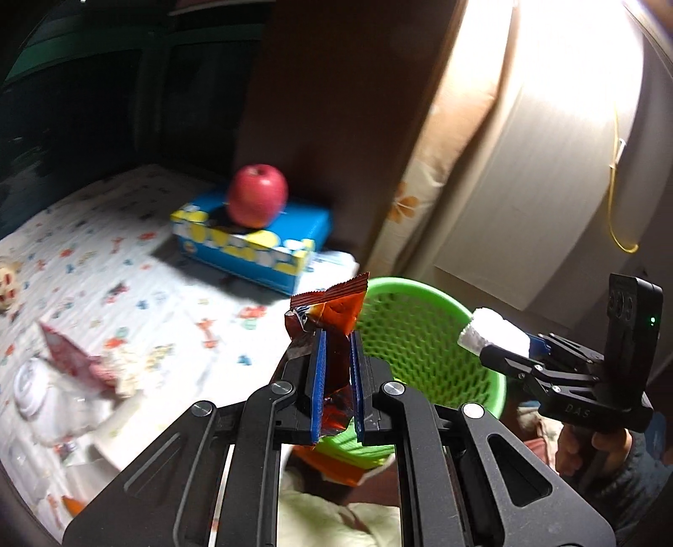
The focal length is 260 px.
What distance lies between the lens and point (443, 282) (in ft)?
2.414

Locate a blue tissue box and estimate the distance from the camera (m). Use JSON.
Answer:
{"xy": [253, 244], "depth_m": 0.330}

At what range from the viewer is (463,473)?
0.046 metres

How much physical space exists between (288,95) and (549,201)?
2.144 feet

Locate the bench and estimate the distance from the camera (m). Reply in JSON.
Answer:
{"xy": [139, 269], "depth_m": 0.339}

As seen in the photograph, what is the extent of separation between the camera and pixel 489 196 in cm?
55.2

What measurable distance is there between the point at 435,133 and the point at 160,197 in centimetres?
71.5

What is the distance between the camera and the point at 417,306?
42.1cm

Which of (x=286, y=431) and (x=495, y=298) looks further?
(x=495, y=298)

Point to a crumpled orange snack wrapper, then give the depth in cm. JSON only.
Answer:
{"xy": [332, 320], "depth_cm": 11.0}

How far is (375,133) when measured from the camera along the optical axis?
359 mm

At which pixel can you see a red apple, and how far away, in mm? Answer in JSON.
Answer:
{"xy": [259, 202], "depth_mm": 316}

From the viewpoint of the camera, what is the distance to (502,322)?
0.195m

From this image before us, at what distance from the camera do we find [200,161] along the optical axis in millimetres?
615

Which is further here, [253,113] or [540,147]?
[540,147]

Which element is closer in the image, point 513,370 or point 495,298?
point 513,370

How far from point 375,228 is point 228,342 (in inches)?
12.50

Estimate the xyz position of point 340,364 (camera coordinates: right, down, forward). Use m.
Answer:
(0.001, 0.039, 0.104)

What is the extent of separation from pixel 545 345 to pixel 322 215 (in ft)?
1.187

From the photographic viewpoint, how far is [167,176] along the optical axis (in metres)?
0.587

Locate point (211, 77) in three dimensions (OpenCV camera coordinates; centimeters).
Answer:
(-32.6, -50.0, 46.5)
